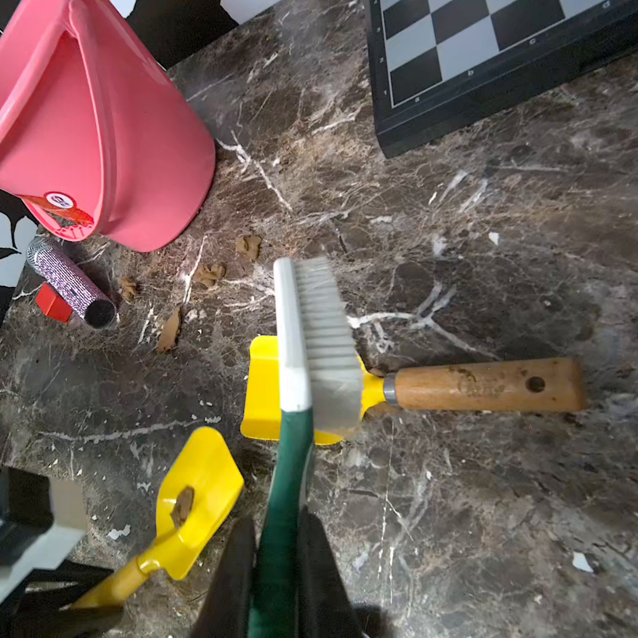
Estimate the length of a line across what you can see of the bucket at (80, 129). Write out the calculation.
True size ≈ 19.7 cm
Edges: (44, 225), (142, 44)
Apparent size = √((142 - 44)² + (225 - 44)²) = 206 px
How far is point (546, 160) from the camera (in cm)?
21.1
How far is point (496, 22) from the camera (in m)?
0.222
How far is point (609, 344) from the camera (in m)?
0.172
